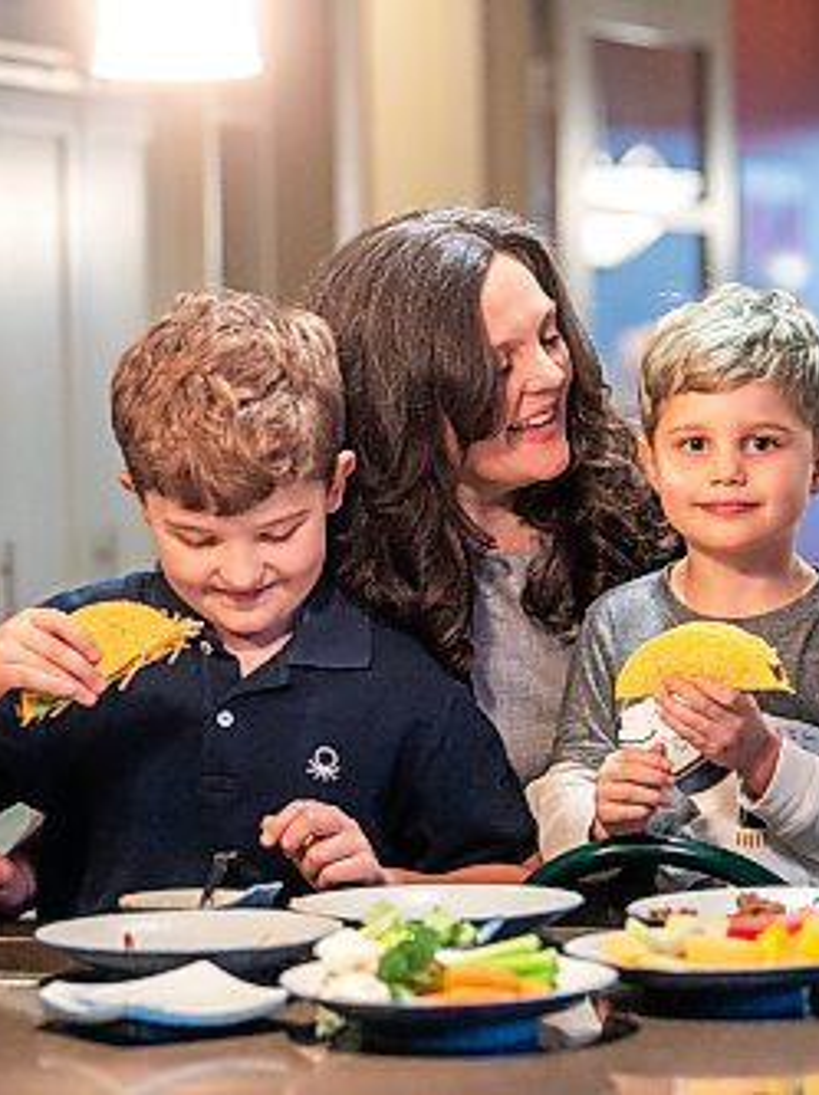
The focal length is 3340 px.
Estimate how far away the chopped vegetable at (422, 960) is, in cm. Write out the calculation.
Opposite edges: (315, 954), (557, 954)
True size: about 14.2 cm
Apparent size = 557 - 315 = 242 px
Distance = focal length * true size / apparent size = 3340 * 14.2 / 242 = 196.0 cm
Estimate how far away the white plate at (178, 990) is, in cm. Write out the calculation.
Opposite edges: (37, 993), (289, 995)
True size: about 15.1 cm
Apparent size = sqrt((289 - 37)^2 + (995 - 993)^2) = 252 px
Distance = focal length * true size / apparent size = 3340 * 15.1 / 252 = 200.1 cm
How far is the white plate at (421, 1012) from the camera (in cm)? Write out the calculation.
Opposite edges: (281, 987), (618, 980)
True size: about 19.3 cm
Apparent size = sqrt((618 - 281)^2 + (987 - 980)^2) = 337 px
Distance = focal length * true size / apparent size = 3340 * 19.3 / 337 = 191.3 cm
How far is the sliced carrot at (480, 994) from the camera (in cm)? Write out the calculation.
Opposite edges: (423, 995), (526, 995)
True size: about 6.0 cm
Apparent size = 526 - 423 = 103 px
Distance = focal length * true size / apparent size = 3340 * 6.0 / 103 = 194.6 cm
